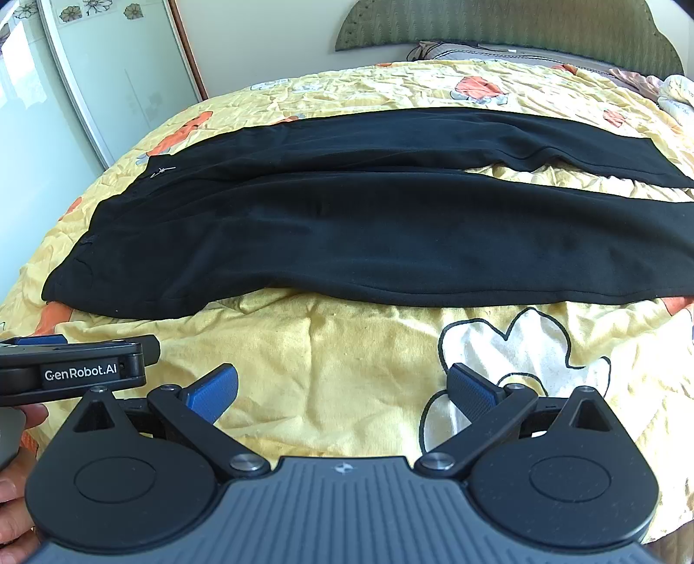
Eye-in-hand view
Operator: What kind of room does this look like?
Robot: A bedroom
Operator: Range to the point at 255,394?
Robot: I'd estimate 0.165 metres.
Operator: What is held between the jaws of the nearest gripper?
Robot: Nothing
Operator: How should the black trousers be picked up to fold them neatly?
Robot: By the waistband, keeping the legs aligned
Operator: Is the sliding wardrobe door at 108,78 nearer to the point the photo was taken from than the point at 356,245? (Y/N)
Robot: N
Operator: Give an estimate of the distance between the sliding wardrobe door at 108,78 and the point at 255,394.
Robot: 1.318 metres or so.
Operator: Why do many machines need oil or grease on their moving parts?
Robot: It reduces friction, so the parts wear less and stay cooler.
